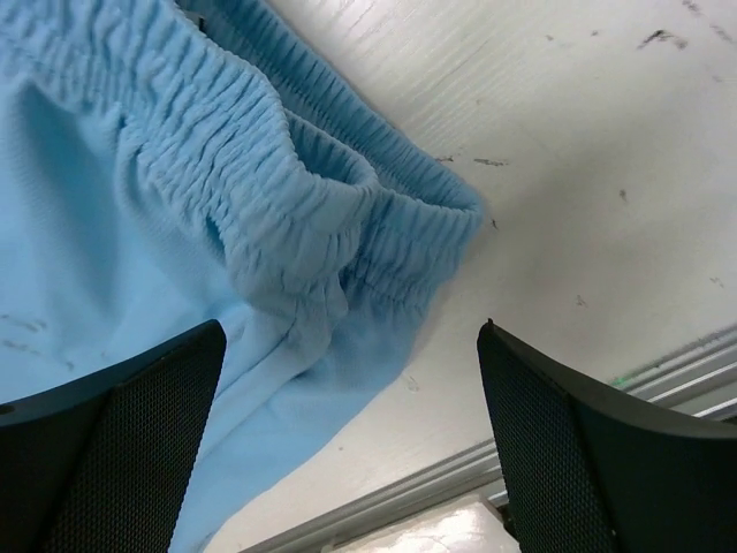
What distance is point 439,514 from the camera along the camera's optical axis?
28.1 centimetres

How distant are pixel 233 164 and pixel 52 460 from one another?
4.18 inches

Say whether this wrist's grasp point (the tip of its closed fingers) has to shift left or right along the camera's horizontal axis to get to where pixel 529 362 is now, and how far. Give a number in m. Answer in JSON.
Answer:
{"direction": "right", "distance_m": 0.045}

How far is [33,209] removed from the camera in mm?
189

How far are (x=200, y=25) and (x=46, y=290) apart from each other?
0.14m

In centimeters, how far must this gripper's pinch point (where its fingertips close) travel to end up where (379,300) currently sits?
5.3

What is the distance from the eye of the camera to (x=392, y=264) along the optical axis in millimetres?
189

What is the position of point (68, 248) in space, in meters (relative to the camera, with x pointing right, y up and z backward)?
(-0.136, 0.015, -0.202)

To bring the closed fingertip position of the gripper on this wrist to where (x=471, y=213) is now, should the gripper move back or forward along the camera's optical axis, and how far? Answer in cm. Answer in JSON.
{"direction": "forward", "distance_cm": 2.8}

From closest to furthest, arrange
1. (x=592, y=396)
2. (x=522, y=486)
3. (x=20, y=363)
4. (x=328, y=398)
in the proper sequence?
(x=592, y=396)
(x=522, y=486)
(x=328, y=398)
(x=20, y=363)

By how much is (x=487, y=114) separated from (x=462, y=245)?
51 mm

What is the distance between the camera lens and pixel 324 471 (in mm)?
277

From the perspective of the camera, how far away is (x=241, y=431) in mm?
247

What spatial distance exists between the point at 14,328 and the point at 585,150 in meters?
0.29

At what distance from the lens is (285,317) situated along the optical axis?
0.18 meters

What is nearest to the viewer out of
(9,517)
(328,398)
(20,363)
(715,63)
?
(9,517)

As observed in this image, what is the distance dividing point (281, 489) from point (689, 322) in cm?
24.7

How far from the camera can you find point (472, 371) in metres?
0.23

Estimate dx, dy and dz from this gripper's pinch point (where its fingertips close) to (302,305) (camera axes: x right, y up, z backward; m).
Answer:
(-0.021, 0.007, -0.034)

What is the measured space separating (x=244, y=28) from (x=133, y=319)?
0.471ft

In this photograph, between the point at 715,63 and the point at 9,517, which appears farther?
the point at 715,63

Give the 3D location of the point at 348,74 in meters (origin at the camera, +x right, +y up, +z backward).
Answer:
(-0.008, 0.078, -0.169)

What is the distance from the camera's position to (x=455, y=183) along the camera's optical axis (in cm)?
18.2

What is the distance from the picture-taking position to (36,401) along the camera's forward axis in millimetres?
85

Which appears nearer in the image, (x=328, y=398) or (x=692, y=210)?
(x=692, y=210)

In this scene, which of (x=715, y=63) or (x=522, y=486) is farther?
(x=715, y=63)

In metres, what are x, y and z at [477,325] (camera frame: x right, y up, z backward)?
(0.051, -0.021, -0.215)
